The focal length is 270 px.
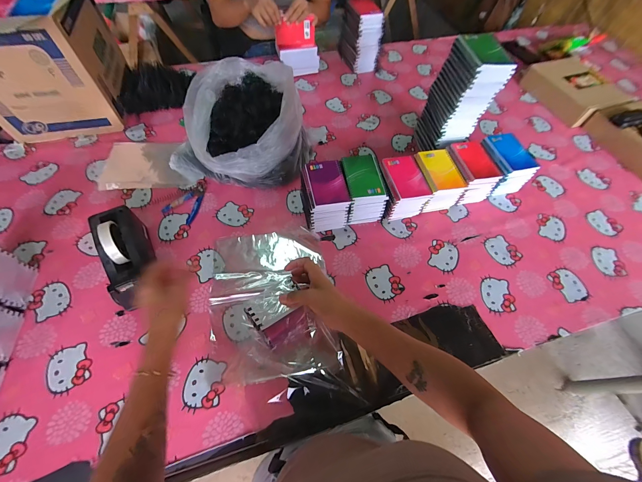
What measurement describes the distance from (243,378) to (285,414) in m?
0.10

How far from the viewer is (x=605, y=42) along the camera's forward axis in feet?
4.33

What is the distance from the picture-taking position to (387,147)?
850mm

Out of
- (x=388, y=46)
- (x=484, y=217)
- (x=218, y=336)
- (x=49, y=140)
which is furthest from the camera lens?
(x=388, y=46)

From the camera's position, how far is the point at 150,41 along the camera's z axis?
6.210 ft

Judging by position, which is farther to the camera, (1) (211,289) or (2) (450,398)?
(1) (211,289)

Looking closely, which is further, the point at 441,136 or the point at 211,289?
the point at 441,136

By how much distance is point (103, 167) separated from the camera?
2.528 feet

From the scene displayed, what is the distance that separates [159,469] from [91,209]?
2.158 feet

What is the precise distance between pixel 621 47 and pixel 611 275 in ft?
4.63

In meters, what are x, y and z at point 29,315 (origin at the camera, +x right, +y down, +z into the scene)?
(-0.596, 0.152, 0.560)

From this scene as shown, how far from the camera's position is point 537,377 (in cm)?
141.6

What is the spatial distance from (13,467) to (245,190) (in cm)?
65.1

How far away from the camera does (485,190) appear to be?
724 millimetres

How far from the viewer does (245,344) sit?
549 mm

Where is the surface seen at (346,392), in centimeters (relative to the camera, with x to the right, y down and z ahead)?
(4.7, 28.3, 51.3)

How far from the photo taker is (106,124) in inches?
32.78

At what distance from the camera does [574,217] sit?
76.5 cm

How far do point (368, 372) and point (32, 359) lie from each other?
63.8cm

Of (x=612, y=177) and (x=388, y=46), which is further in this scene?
(x=388, y=46)

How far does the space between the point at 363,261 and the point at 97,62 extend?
0.92 meters

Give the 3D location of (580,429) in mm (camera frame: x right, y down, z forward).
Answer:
(1257, 910, 1326)

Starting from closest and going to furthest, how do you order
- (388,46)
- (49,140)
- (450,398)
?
(450,398)
(49,140)
(388,46)
